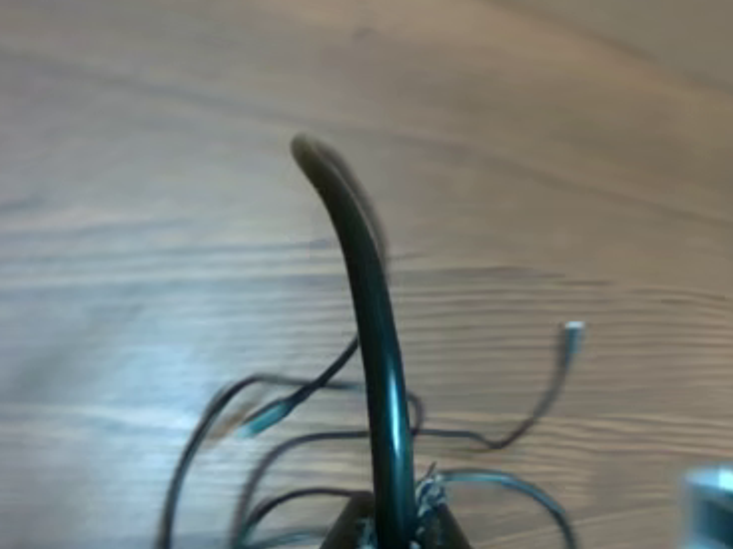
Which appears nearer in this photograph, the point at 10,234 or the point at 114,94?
the point at 10,234

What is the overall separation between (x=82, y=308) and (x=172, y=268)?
0.186ft

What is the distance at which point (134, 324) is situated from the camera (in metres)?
0.395

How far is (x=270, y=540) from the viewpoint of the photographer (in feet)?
1.302

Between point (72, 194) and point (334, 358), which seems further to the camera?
point (334, 358)

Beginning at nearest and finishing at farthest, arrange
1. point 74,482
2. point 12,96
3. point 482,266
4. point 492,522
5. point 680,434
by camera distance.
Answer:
point 74,482, point 12,96, point 492,522, point 482,266, point 680,434

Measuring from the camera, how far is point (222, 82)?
45.7 cm

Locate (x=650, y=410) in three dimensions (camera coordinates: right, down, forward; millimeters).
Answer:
(252, 121, 556)

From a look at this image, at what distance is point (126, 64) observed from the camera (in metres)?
0.433

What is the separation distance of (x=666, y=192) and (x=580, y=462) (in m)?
0.293

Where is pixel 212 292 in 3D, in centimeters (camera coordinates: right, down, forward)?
(-9.7, 1.2, 41.9)

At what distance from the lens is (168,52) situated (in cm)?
44.6

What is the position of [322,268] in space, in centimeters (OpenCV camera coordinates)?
(-3.0, -0.4, 45.6)

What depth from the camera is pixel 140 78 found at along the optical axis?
43.4 centimetres

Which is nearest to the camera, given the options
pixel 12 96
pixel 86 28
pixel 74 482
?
pixel 74 482

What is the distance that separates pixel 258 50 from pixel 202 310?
19.4cm

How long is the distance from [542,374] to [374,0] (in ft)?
1.084

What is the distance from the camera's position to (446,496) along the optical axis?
45.1 centimetres

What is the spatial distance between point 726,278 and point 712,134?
0.163 metres

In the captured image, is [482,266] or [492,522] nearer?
[492,522]

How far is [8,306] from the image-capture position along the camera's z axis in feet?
1.214

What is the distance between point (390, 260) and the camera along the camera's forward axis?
1.574ft

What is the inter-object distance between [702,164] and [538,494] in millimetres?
407
